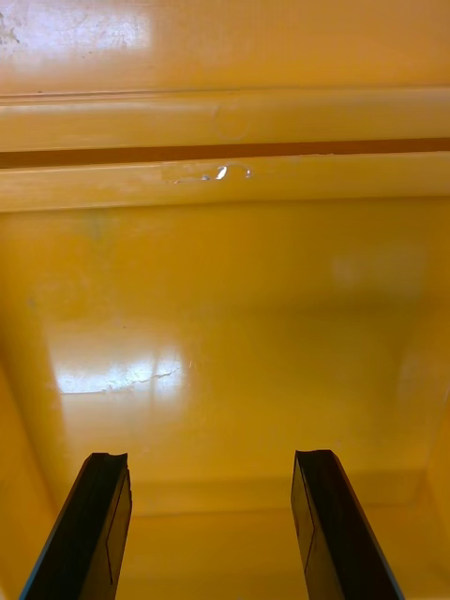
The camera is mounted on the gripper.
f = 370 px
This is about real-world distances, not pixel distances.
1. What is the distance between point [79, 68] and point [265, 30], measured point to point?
87 millimetres
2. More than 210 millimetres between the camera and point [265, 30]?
No
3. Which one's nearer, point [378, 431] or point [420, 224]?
Point [420, 224]
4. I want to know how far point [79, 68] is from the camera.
168 millimetres
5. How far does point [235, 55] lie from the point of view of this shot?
167 millimetres
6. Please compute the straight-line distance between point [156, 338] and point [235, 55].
159 millimetres
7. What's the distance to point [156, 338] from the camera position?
231 millimetres
